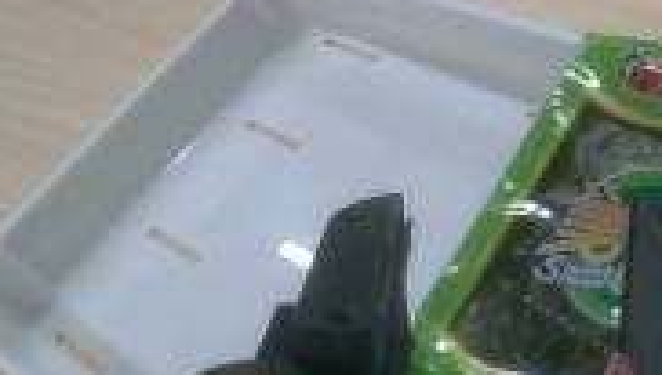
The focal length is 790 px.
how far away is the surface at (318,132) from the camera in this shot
34.0 cm

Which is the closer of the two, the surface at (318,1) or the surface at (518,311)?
the surface at (518,311)

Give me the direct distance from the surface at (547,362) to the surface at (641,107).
8.2 cm

